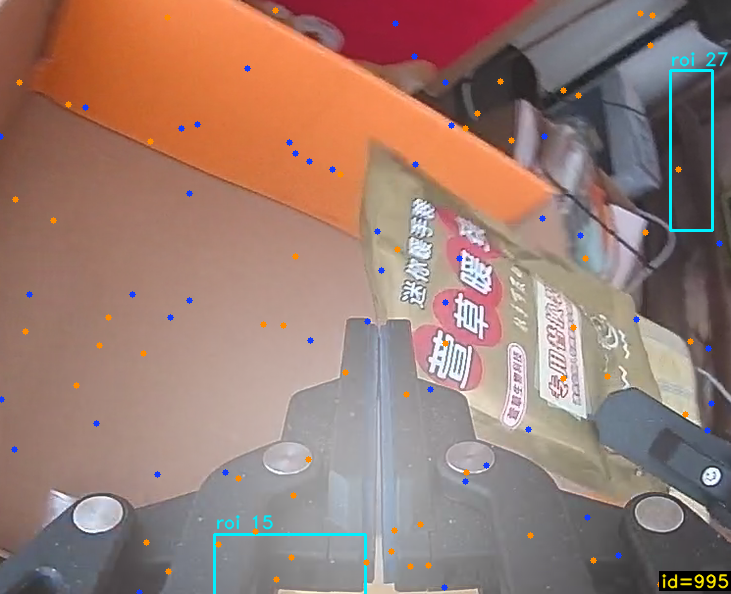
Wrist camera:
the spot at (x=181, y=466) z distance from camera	22.6 cm
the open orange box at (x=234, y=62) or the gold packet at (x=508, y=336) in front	the gold packet
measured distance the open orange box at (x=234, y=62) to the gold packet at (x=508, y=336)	13.8 cm
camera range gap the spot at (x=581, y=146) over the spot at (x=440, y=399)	62.4 cm
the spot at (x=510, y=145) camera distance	67.6 cm
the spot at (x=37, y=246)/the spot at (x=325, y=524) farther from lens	the spot at (x=37, y=246)
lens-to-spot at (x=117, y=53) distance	20.1 cm
